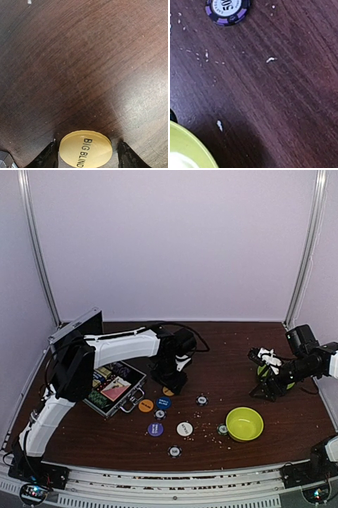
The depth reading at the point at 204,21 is 238 millimetres.
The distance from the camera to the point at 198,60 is 232 millimetres.
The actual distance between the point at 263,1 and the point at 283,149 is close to 130 millimetres.
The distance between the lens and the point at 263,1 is 234 millimetres.
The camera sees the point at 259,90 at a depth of 220 millimetres.
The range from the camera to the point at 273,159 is 208 millimetres.
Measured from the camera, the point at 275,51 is 224 millimetres away.
